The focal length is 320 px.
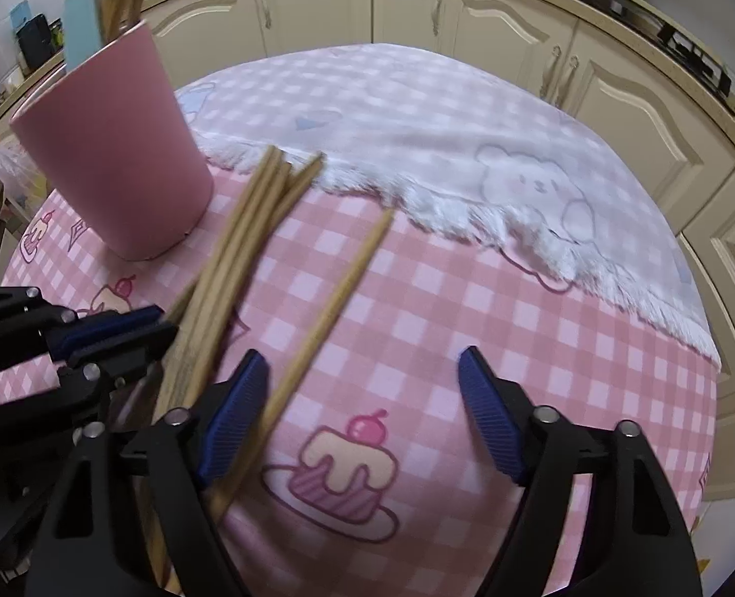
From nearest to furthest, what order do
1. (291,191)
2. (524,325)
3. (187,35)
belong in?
(524,325) → (291,191) → (187,35)

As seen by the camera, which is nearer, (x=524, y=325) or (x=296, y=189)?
(x=524, y=325)

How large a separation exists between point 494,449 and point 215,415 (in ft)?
0.263

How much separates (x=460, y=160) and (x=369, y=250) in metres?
0.083

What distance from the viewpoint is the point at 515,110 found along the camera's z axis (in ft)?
0.637

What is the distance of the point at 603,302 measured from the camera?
0.434 feet

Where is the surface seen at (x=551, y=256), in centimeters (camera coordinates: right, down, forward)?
(9.0, -1.9, 13.6)

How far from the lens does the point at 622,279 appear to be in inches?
5.27

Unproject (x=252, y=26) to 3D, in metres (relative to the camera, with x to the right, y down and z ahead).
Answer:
(-0.383, -0.891, 0.703)

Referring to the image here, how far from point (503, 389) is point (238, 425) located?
0.082 meters

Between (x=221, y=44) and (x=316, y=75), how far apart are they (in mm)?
918

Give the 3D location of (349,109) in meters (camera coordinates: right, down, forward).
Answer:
(-0.012, -0.129, 0.189)

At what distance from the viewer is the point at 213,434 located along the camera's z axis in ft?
0.230

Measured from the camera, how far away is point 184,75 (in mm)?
730

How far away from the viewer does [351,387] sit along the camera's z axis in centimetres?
12.0

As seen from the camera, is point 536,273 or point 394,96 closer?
point 536,273

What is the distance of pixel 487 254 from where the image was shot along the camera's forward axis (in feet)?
0.473

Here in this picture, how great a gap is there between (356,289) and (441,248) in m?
0.045

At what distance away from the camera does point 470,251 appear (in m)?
0.145

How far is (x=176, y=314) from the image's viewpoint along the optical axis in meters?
0.124

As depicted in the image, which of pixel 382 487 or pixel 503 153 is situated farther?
pixel 503 153

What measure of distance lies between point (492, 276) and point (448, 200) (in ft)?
0.146

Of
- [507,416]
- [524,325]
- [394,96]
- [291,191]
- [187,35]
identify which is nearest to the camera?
[507,416]
